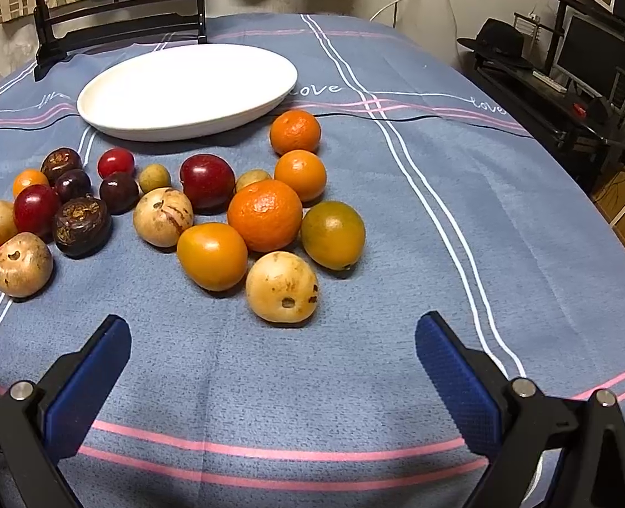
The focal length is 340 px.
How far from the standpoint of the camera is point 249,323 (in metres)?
0.179

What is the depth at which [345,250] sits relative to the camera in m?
0.192

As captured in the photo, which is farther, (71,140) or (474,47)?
(474,47)

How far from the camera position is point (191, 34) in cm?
58.4

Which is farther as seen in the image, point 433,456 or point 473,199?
point 473,199

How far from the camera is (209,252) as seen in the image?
17.2 centimetres

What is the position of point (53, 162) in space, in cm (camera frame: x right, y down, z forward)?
(-22.8, -7.7, 22.9)

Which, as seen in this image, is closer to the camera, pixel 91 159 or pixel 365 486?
pixel 365 486

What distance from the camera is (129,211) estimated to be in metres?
0.224

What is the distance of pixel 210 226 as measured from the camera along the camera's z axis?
18.1 cm

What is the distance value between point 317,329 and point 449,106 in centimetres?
34.0

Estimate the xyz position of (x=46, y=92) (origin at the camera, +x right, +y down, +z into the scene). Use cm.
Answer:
(-40.0, -23.8, 35.7)

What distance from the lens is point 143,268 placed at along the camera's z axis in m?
0.192

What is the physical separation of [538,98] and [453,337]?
3.868 feet

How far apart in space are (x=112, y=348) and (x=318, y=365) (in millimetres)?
101

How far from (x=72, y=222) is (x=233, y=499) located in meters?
0.189

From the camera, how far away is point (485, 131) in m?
0.345

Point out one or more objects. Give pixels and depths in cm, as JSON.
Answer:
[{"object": "white plate", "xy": [191, 90], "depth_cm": 36.2}, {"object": "desk", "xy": [391, 212], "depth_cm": 24.8}]
